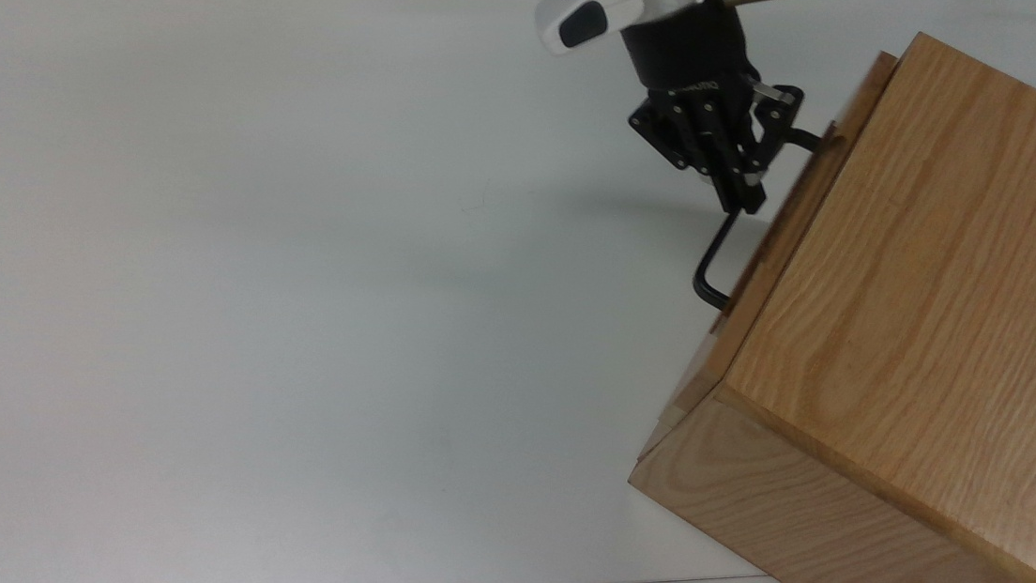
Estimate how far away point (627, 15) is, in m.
0.526
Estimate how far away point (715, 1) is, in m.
0.550
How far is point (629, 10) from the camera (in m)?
0.523
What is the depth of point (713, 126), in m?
0.585
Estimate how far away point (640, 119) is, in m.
0.635
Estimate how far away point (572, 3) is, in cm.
52.8
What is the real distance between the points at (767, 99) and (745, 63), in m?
0.028
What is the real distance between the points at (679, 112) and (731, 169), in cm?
5.9
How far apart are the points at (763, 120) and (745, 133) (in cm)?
3.7
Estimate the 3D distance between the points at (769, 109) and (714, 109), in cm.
3.5
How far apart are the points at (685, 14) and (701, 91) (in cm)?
5.8
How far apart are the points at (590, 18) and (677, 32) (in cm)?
5.7
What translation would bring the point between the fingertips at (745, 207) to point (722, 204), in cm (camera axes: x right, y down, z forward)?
-1.9, -0.2, -0.2
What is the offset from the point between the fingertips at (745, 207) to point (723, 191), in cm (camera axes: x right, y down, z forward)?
-2.0, -1.1, -1.2
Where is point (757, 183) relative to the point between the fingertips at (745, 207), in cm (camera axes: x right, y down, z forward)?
0.1, -1.6, -2.5
